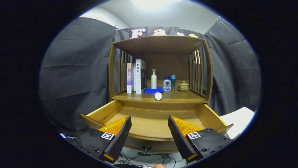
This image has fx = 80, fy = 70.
Range to the countertop @ (186, 96)?
The countertop @ (186, 96) sits about 42.0 cm away.
Let me check the distance from the countertop @ (186, 96) to the brown wooden cabinet @ (160, 44).
Around 42.0 cm, point to point.
How far from the camera would you say the pulled-out drawer @ (152, 123) is?
It's about 33.3 cm away.
I'm trying to tell which is farther from the camera, the point at (163, 89) or the brown wooden cabinet @ (160, 44).
The point at (163, 89) lies farther out.
From where this photo was taken, how far away is the point at (195, 46)?
Looks like 38.7 cm.
Ranking the point at (111, 63) and the point at (175, 38) by distance from the camera, which comes out farther?
It's the point at (111, 63).
How big is the depth gap between the point at (209, 69) and the point at (193, 136)?
My estimate is 23.0 cm.
What is the depth value of the point at (185, 133)?
Estimated at 7.9 cm.
